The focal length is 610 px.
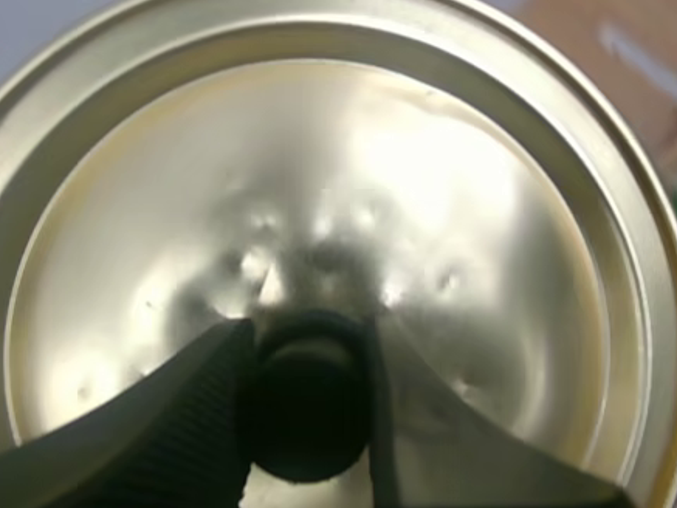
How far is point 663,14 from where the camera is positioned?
0.385m

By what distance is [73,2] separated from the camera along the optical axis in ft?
1.648

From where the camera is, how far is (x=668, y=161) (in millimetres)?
342

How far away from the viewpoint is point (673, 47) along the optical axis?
1.241ft

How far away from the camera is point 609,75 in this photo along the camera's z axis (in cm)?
38.6

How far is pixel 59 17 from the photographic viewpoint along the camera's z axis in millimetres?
503

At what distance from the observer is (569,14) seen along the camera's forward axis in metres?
0.404
